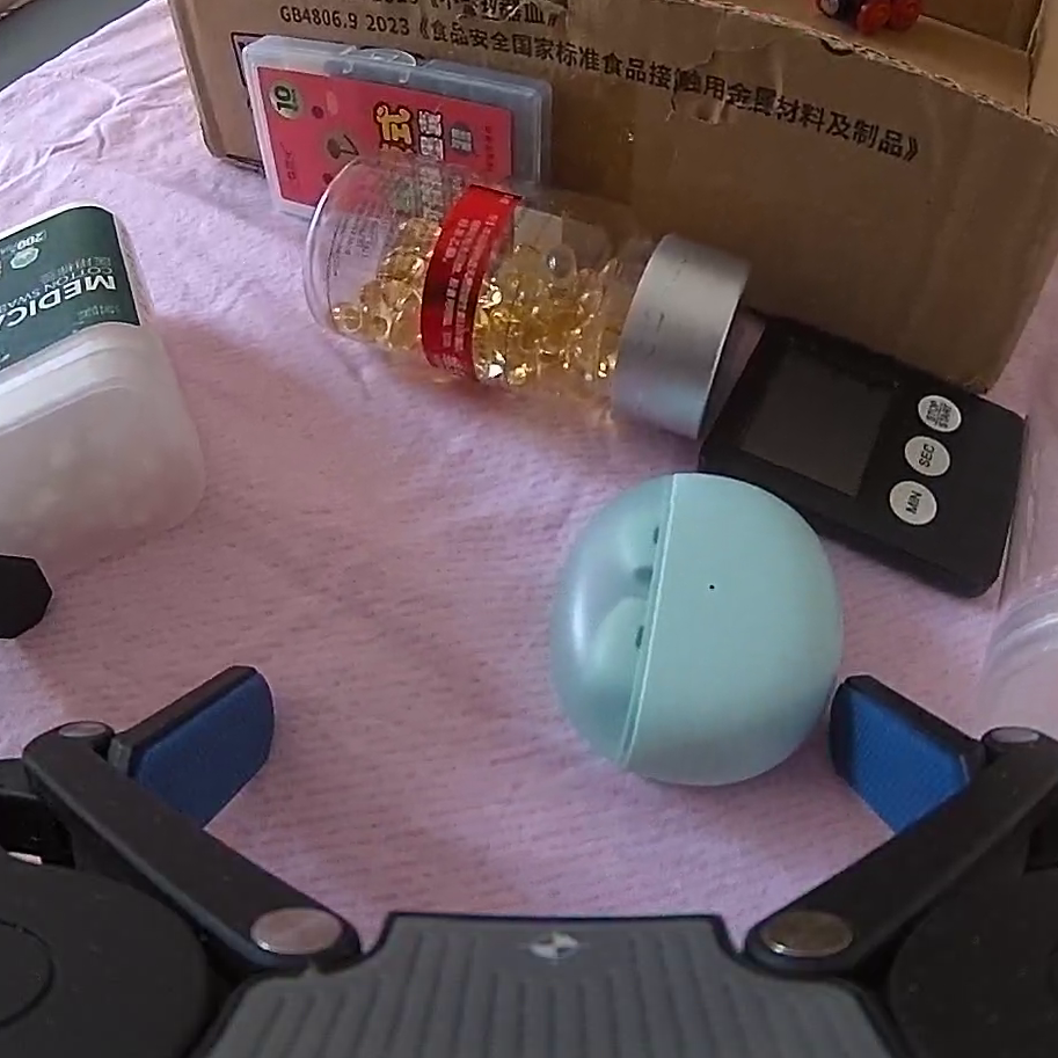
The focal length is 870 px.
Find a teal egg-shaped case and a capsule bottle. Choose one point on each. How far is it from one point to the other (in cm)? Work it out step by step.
Teal egg-shaped case: pixel (694, 627), depth ~ 13.0 cm
Capsule bottle: pixel (515, 314), depth ~ 16.9 cm
Offset across the image ~ 6.3 cm
Depth offset = 16.9 - 13.0 = 3.9 cm
Straight-line distance = sqrt(offset across the image**2 + depth offset**2) = sqrt(6.3**2 + 3.9**2) = 7.4 cm
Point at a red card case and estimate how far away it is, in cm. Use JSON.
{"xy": [399, 135], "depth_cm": 20.0}
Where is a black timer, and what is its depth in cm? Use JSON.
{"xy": [862, 465], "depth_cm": 17.6}
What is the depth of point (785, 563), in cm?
13.2
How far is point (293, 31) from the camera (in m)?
0.202
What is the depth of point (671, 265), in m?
0.163
